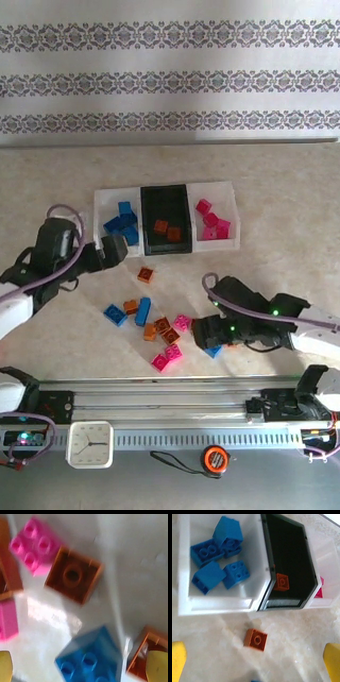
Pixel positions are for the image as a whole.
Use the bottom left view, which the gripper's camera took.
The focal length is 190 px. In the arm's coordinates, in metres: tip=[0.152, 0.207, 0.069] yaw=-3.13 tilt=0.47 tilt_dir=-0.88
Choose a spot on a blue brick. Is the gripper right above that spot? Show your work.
Blue brick: pixel (90, 664)
Spot straight below the gripper: (92, 641)
Offset right in the image ≈ 0.001 m
Offset up in the image ≈ -0.012 m
Image right, in the arm's axes = (cos(yaw), sin(yaw)) = (cos(-3.13), sin(-3.13)) = (-1.000, -0.012)
Image up, in the arm's axes = (-sin(yaw), cos(yaw)) = (0.012, -1.000)
Move = offset right * image right + offset up * image up = 0.001 * (-1.000, -0.012) + (-0.012) * (0.012, -1.000) = (-0.001, 0.012) m
New position = tip + move = (0.152, 0.207) + (-0.001, 0.012) = (0.151, 0.219) m
Distance to move = sqrt((-0.001)^2 + 0.012^2) = 0.012 m
Lined up (within 0.02 m)? 0.012 < 0.02, so yes
